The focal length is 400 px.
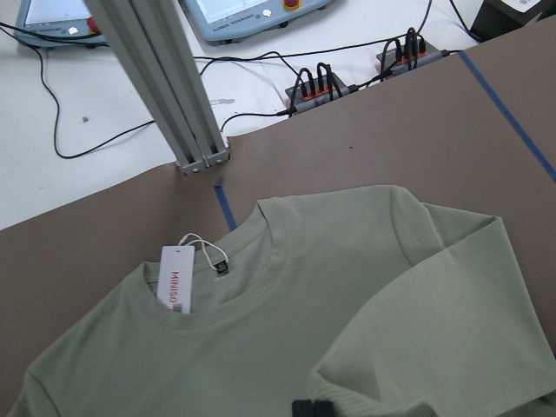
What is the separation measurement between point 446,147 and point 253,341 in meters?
0.348

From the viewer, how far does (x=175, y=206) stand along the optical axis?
0.520 m

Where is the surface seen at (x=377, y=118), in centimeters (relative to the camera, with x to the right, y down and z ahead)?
(13.5, -12.2, 55.2)

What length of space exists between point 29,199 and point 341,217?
0.513 meters

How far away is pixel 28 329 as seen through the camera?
18.54 inches

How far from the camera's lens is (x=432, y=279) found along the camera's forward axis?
418 millimetres

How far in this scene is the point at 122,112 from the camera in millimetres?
715

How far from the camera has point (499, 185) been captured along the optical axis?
0.503m

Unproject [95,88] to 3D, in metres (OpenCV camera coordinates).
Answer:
(-0.337, -0.220, 0.740)

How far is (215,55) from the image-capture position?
0.749 meters

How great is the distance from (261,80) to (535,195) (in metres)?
0.467

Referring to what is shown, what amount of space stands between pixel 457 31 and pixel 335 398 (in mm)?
755

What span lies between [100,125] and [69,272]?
1.028 ft

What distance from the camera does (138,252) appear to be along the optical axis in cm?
49.9

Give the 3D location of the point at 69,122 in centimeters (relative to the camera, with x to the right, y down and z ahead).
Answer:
(-37.4, -15.2, 71.4)

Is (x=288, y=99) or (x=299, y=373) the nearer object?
(x=299, y=373)

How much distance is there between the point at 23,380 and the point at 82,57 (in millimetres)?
587

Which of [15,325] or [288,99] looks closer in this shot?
[15,325]

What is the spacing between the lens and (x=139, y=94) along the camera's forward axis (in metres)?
0.391

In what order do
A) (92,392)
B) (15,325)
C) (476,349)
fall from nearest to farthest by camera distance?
(476,349) < (92,392) < (15,325)

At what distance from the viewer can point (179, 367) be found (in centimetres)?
44.3

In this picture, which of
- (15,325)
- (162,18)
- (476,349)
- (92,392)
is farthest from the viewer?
(15,325)

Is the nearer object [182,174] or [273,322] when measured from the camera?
[273,322]
